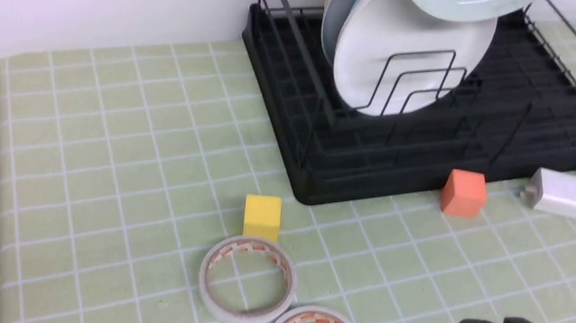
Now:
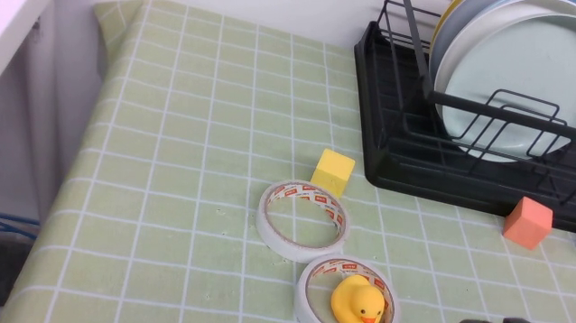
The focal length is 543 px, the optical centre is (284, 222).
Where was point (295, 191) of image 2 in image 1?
[231, 249]
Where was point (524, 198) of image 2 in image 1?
[454, 172]
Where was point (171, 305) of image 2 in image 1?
out of view
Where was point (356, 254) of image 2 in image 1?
[309, 295]
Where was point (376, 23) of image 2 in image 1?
[257, 4]
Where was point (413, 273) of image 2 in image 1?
[368, 293]
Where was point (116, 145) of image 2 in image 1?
[32, 267]
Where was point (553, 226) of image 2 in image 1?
[487, 183]
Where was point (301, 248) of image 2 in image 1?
[256, 318]
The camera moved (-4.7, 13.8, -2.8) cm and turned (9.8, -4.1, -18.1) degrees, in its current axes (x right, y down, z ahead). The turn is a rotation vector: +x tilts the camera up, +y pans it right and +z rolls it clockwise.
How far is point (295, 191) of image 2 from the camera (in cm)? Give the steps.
In image 1: (231, 249)
Lens distortion: small
With the camera's turn undone = (231, 249) rotated by (-9.8, 4.1, 18.1) degrees = (248, 330)
Parallax in y = 330 - 191 = 139 px
Pixels from centre = 330 - 222 = 108 px
Depth = (focal length * move down - pixels from centre * move ahead) / parallax = (543 * 13.8 - 108 * (-2.8)) / 139 = (7493.4 - (-302.4)) / 139 = 7795.8 / 139 = 56.1 cm
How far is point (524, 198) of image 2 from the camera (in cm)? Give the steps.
In image 1: (454, 172)
Lens distortion: small
With the camera's turn undone = (454, 172) rotated by (-9.8, 4.1, 18.1) degrees = (491, 327)
Parallax in y = 327 - 198 = 129 px
Pixels from centre = 327 - 222 = 105 px
Depth = (focal length * move down - pixels from centre * move ahead) / parallax = (543 * 13.8 - 105 * (-2.8)) / 129 = (7493.4 - (-294)) / 129 = 7787.4 / 129 = 60.4 cm
